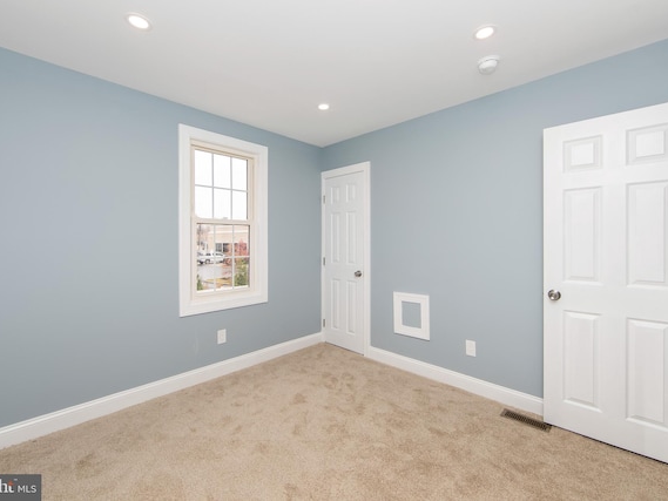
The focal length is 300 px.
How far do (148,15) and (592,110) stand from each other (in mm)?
2881

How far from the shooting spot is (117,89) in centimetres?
242

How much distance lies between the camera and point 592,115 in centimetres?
211

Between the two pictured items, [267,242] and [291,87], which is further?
[267,242]

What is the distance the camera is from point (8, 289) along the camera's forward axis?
6.55 feet

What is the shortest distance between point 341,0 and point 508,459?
2767 millimetres

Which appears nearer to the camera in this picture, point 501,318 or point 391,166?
point 501,318

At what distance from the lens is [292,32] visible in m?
1.81

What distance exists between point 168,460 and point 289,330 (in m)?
1.89

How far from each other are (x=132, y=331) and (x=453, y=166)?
314cm

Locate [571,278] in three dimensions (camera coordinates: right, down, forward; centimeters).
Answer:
(165, 20, 211)

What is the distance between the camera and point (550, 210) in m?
2.17

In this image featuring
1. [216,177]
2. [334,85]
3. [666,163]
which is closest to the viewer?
[666,163]

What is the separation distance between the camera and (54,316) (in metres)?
2.16

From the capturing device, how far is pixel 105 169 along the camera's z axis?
2.37 m

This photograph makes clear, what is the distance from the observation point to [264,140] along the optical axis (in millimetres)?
3395

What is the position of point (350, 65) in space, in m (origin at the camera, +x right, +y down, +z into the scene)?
(0.12, -1.31, 2.15)

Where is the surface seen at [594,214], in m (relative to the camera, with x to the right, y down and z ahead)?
(1.73, -0.24, 2.01)

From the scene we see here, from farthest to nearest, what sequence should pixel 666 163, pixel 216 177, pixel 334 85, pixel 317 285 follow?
pixel 317 285 > pixel 216 177 > pixel 334 85 > pixel 666 163

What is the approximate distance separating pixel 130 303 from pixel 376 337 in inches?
94.8

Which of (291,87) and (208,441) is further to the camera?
(291,87)

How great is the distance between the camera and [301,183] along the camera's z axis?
3.77 metres

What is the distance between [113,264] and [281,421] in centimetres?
179
